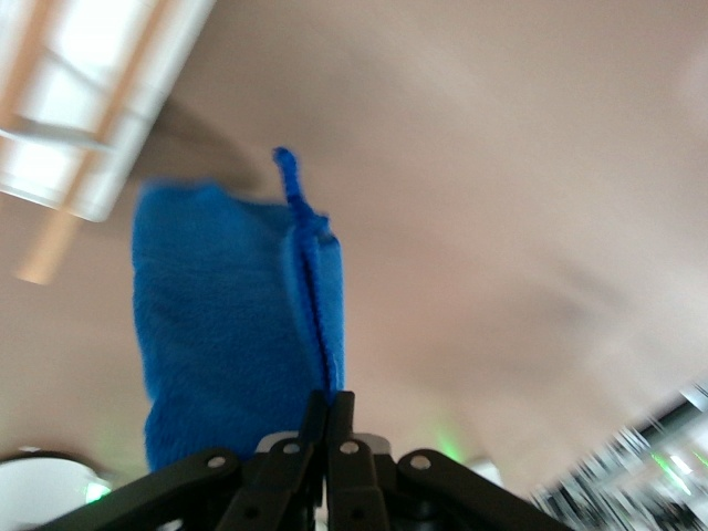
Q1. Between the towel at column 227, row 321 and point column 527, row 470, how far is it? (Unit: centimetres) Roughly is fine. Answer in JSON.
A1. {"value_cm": 145}

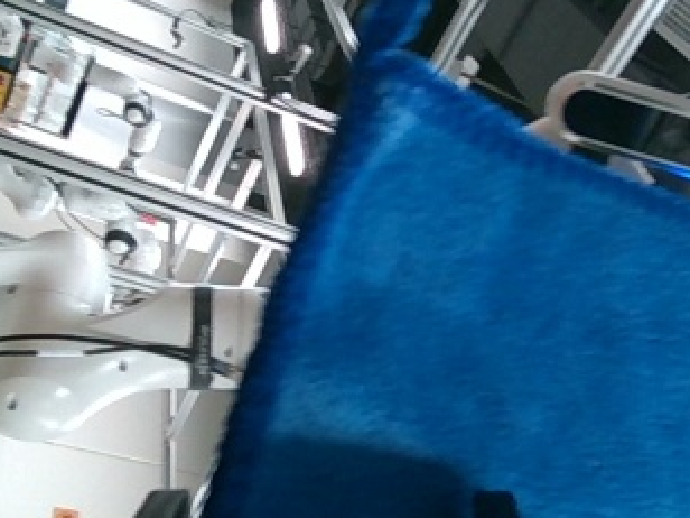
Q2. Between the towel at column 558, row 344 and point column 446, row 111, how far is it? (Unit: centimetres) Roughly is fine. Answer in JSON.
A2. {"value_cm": 5}

